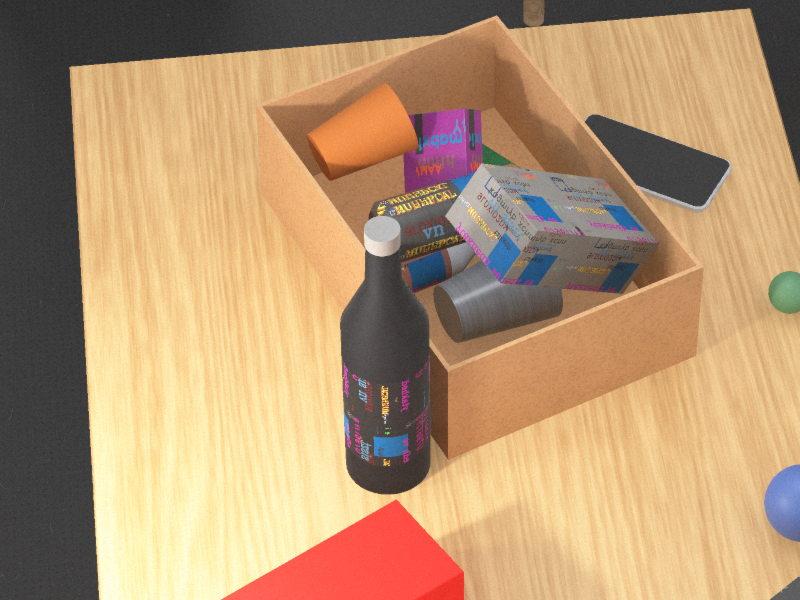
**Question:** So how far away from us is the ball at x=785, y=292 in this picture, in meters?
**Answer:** Approximately 2.84 m

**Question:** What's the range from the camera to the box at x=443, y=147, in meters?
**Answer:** Approximately 2.89 m

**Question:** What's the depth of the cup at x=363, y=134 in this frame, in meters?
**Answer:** Approximately 2.85 m

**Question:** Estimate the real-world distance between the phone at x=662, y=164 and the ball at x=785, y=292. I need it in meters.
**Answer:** Approximately 0.22 m

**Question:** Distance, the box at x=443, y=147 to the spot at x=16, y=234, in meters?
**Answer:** Approximately 1.11 m

